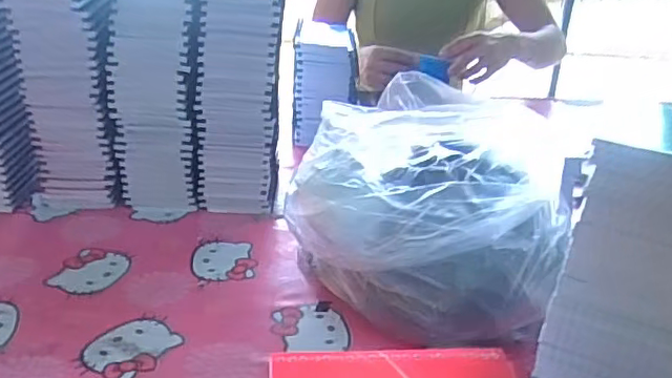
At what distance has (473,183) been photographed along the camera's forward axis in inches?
22.01

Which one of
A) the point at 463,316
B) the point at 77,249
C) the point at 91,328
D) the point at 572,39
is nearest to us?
the point at 463,316

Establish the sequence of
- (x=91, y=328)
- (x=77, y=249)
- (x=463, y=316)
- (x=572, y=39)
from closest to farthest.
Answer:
(x=463, y=316)
(x=91, y=328)
(x=77, y=249)
(x=572, y=39)

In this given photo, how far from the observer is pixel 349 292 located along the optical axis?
0.62 meters

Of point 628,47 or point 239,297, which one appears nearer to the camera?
point 239,297

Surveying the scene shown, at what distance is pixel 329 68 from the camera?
96.5 cm

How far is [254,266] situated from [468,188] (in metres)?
0.28

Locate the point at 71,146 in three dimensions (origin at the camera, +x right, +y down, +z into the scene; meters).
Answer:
(-0.327, -0.053, 0.769)

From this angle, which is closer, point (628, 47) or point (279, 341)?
point (279, 341)

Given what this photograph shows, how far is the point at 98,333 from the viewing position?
1.965 ft

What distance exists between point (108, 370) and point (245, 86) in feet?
1.15

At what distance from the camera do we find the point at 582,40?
1.88 metres

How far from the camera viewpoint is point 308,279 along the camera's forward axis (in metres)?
0.70

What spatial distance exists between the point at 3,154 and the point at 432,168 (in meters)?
0.52

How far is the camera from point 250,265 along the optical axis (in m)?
0.71

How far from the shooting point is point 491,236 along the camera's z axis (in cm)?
54.2

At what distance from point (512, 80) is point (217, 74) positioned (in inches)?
53.79

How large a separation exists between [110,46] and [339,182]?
326mm

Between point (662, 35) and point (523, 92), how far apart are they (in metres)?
0.46

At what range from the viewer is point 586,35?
6.141ft

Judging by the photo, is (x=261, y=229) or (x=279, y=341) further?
(x=261, y=229)

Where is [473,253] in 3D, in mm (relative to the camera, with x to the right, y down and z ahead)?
(120, 56, 543)

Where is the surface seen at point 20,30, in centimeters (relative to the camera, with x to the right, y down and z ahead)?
(-34.6, -17.3, 68.3)
